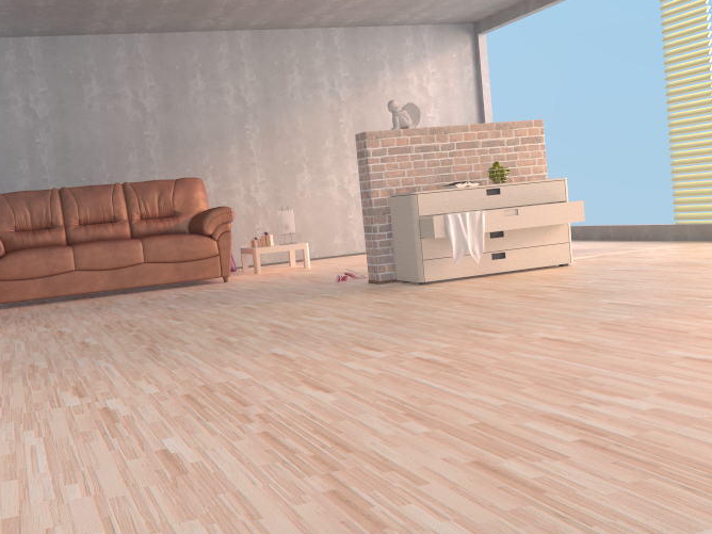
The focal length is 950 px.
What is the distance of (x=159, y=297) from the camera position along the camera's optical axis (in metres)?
7.20

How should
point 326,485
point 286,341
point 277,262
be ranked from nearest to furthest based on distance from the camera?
point 326,485 < point 286,341 < point 277,262

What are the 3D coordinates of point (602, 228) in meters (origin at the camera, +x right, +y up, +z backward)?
(2.33, 0.36, -8.95)

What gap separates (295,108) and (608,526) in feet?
29.0

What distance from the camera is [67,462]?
2388mm

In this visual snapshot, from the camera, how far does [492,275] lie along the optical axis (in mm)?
6421

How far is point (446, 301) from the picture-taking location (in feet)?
17.0

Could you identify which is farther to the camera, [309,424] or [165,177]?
[165,177]

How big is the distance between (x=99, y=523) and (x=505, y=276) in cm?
466

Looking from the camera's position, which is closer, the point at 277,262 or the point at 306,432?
the point at 306,432

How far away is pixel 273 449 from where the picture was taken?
7.62ft

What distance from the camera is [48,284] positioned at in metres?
7.63

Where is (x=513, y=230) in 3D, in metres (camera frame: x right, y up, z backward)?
(1.06, 0.24, -6.42)

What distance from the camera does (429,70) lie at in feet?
34.9

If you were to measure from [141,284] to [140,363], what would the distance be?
406 centimetres

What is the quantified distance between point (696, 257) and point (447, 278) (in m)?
1.68

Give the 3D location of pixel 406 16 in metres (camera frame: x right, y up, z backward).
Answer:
(0.53, 2.64, -10.02)

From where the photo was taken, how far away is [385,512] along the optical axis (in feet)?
5.83

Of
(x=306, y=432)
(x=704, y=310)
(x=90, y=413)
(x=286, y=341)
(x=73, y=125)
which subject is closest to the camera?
(x=306, y=432)

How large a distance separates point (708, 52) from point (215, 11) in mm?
4347

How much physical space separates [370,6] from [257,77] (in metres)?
1.45

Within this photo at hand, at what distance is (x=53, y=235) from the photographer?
820 centimetres

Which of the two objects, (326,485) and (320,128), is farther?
(320,128)
